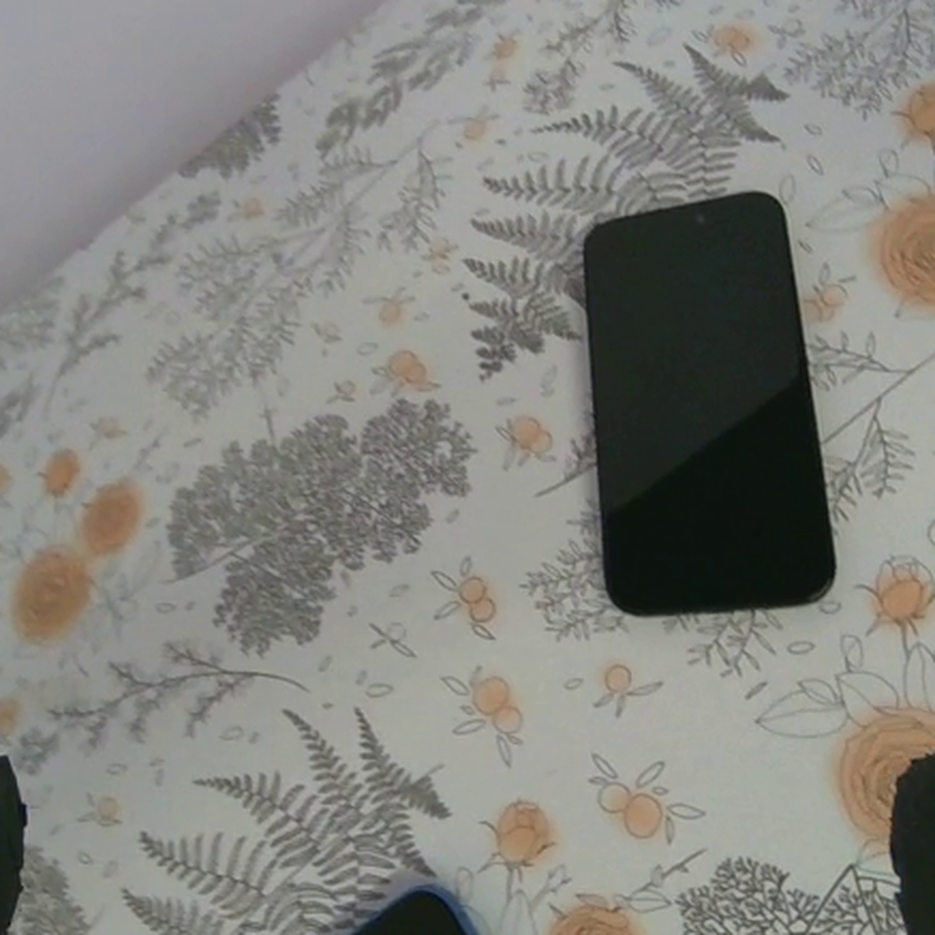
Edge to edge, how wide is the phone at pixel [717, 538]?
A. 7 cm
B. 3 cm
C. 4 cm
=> A
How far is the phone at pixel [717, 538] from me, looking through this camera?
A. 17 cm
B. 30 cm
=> B
